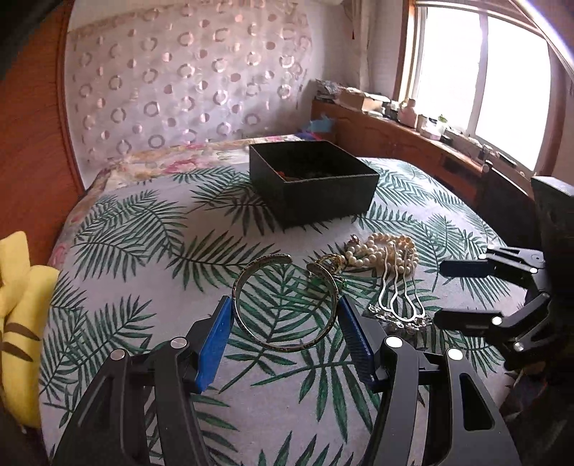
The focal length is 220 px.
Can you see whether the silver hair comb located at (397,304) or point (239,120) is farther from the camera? point (239,120)
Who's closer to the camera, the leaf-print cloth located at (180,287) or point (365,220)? leaf-print cloth located at (180,287)
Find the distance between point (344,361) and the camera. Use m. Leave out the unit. 0.14
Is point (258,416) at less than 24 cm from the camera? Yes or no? Yes.
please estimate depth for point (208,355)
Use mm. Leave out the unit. 74
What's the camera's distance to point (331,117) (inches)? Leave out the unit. 72
